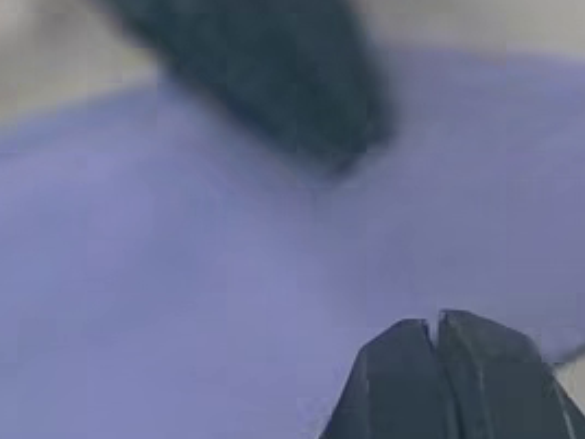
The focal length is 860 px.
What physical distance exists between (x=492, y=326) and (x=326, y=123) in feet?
0.145

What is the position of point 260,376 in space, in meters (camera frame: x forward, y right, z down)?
(0.106, -0.004, 0.020)

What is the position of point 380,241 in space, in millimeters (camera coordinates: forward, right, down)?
(117, 12, 3)

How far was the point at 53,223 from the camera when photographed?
133mm

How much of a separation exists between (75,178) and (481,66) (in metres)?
0.067

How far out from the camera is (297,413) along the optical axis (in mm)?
102

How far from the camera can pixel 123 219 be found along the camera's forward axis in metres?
0.130

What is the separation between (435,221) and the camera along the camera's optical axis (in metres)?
0.116

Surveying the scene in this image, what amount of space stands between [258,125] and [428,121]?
26 mm

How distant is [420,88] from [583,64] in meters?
0.025

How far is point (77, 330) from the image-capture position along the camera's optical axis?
118 mm

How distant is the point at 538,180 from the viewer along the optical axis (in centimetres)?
11.5

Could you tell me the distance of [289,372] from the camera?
106mm

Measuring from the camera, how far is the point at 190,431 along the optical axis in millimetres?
103

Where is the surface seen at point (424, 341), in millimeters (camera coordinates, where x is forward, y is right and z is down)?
(84, 13, 12)

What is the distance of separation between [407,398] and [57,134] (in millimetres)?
95

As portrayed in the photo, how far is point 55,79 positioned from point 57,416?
71mm

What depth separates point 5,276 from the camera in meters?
0.128
